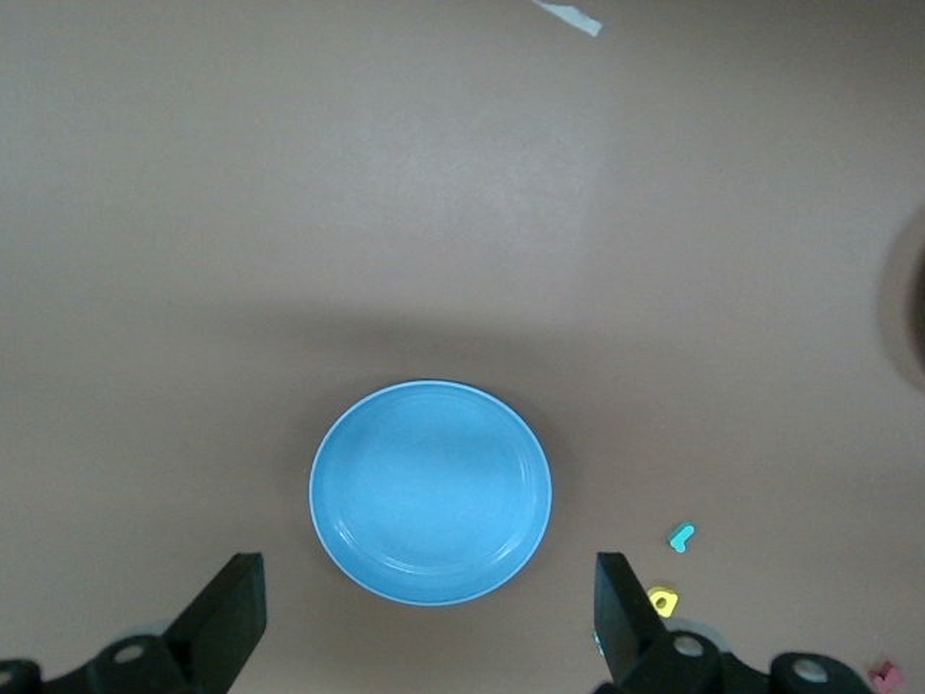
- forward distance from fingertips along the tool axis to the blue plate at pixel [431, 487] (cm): 30.9
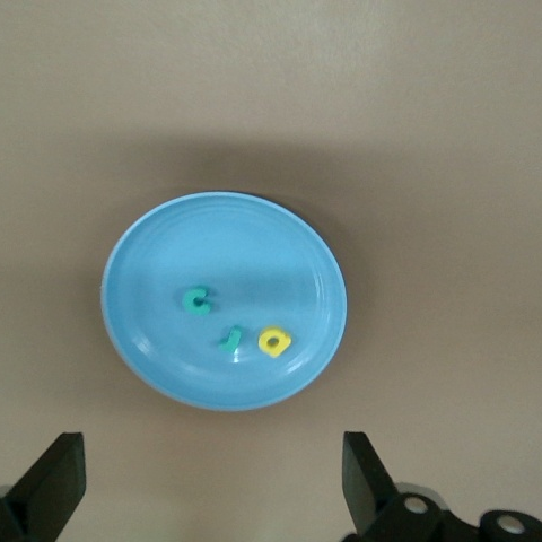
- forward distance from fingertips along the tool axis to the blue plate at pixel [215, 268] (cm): 20.5
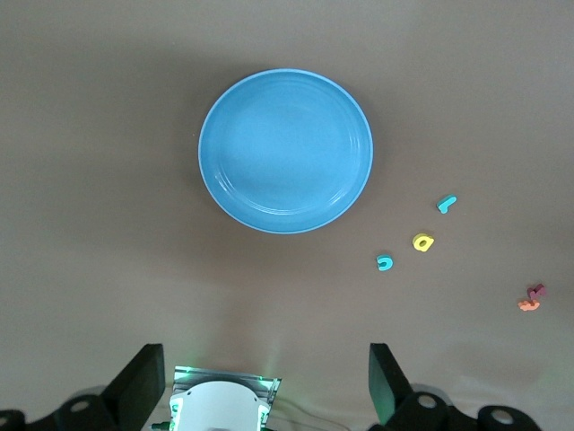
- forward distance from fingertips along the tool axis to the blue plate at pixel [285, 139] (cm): 25.4
